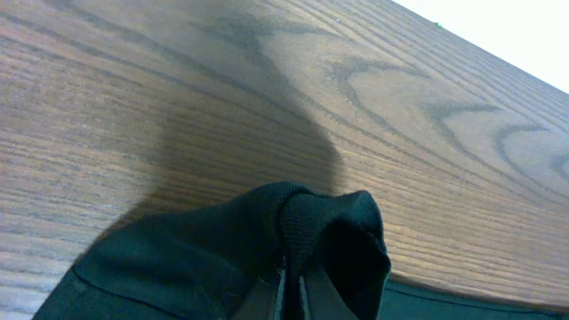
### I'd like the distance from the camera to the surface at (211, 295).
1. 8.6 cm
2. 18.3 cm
2.

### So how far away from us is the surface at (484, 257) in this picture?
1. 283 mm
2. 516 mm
1.

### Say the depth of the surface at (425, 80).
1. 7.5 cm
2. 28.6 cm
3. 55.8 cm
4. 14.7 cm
2.

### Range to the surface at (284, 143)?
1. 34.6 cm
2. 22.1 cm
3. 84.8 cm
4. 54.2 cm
2.

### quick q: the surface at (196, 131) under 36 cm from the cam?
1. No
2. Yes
2.

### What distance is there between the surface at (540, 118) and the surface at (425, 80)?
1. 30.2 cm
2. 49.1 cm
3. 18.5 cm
3.

